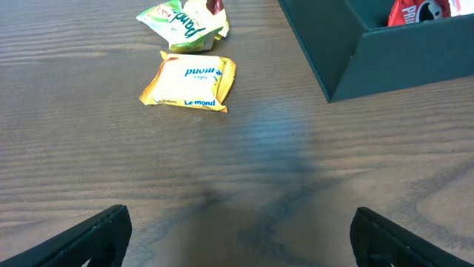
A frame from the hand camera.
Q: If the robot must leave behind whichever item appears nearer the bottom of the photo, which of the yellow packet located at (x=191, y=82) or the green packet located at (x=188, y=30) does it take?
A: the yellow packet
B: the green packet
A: B
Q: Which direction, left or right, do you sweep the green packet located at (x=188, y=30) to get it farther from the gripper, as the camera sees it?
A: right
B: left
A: B
